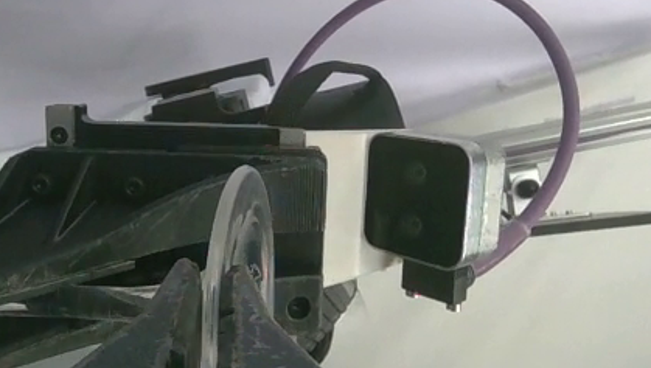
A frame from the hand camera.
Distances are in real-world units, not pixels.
Operator: Measure how far the spot at pixel (532,191) and the spot at pixel (424,61) are from each other. Tell me briefly.
Robot: Around 19.3 centimetres.
Operator: Need depth of the spot at pixel (532,191) from the camera. Tell me briefly.
Robot: 79.3 centimetres or so.
Operator: What's the length of the vector from the spot at pixel (165,148) to the spot at pixel (201,249)? Answer in a sentence.
Robot: They're about 4.7 centimetres apart.
Operator: what's the real distance the spot at pixel (25,325) to the spot at pixel (482,196)
Tell me briefly.
Robot: ~14.6 centimetres
